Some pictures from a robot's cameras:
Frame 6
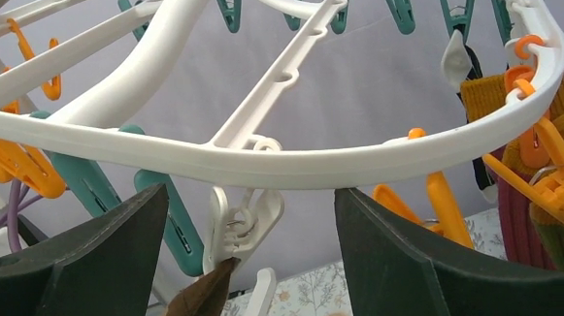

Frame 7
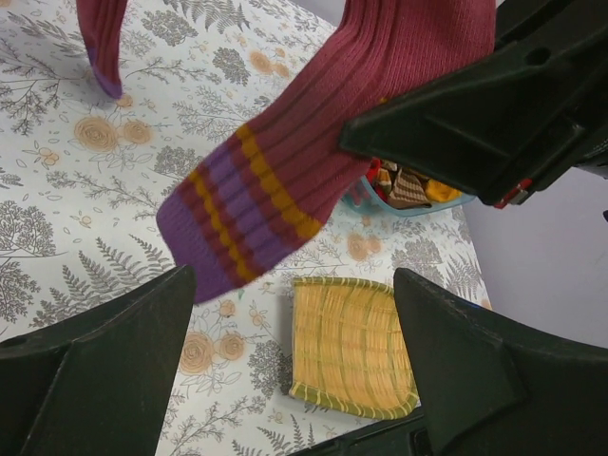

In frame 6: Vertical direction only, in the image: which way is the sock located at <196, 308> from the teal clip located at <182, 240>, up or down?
down

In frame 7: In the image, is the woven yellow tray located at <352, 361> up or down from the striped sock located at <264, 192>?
down

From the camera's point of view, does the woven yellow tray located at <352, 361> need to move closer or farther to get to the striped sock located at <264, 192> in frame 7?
closer

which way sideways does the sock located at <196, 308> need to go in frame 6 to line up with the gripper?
right

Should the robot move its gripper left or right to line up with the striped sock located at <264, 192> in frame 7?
left

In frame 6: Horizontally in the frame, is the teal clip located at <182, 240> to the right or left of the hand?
left

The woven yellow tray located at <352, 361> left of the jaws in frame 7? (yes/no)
no

